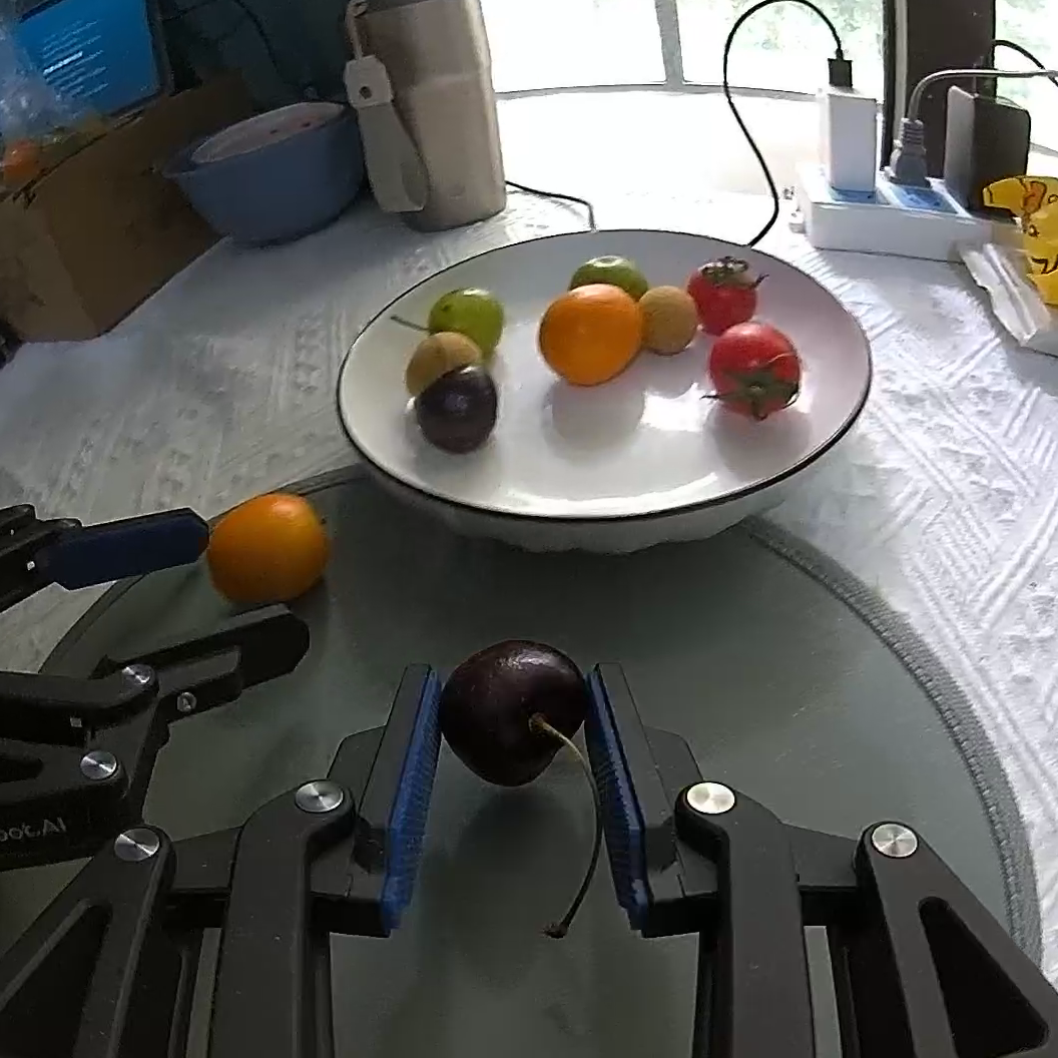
Which of the dark cherry at (515, 726) or the steel flask has the larger y coordinate if y increases downward in the image?
A: the steel flask
B: the dark cherry
B
If this image were rotated 180 degrees, on which side of the orange at (267, 548) would the power strip be, left or right?
A: right
B: left
B
If paper is unrolled rightward across the image from beyond both, which of the orange at (267, 548) or the power strip vanishes under it second?
A: the power strip
B: the orange
A
Which direction, right or left, would you tug the cardboard box at (59, 235) to get it nearer the middle of the image?
A: right
B: left
A
Does a leftward nudge carry the cardboard box at (59, 235) toward the centre or away from the centre of the image?
A: toward the centre
B: away from the centre
B
Suppose a cable pulls the dark cherry at (515, 726) and the orange at (267, 548) toward the lens at the same speed. Does the orange at (267, 548) arrive first?
A: no
B: yes
A
